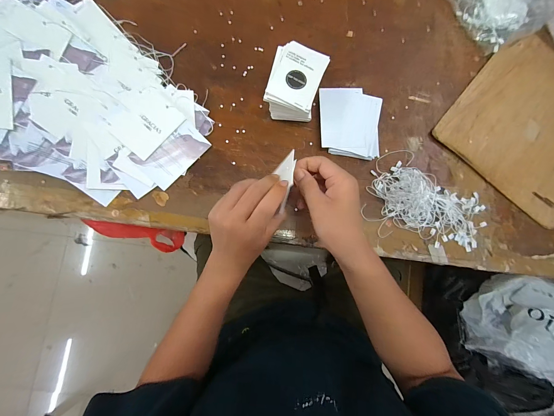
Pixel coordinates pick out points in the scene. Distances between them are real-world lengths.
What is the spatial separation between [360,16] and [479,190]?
36.3 centimetres

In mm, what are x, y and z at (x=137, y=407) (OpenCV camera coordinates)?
(-157, 224, 276)

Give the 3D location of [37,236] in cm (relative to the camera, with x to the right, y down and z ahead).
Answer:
(-97.8, 11.7, 100.4)

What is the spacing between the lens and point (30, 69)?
1.071 feet

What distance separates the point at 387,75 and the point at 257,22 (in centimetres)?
24.4

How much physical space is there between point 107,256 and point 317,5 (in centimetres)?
114.4

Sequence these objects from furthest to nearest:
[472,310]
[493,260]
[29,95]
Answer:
[472,310]
[493,260]
[29,95]

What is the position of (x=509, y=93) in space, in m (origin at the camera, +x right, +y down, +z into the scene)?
(0.404, -0.199, 0.427)

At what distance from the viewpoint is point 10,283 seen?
37.95 inches

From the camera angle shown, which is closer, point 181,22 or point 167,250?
point 181,22

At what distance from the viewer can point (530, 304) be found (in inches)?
28.53

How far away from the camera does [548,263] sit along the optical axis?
0.39 metres

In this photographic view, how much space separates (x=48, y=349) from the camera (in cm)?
95.4

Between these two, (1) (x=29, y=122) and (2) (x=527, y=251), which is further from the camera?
(2) (x=527, y=251)

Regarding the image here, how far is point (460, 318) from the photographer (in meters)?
0.74

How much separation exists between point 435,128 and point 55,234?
53.04 inches

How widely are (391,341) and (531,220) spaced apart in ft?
1.06

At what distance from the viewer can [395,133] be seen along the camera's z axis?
412mm

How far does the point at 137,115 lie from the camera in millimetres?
360

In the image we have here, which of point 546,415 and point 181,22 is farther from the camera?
point 546,415

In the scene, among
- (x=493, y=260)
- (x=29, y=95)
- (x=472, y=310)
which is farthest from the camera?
(x=472, y=310)

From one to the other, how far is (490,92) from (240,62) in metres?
0.43

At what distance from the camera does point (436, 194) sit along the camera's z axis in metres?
0.39
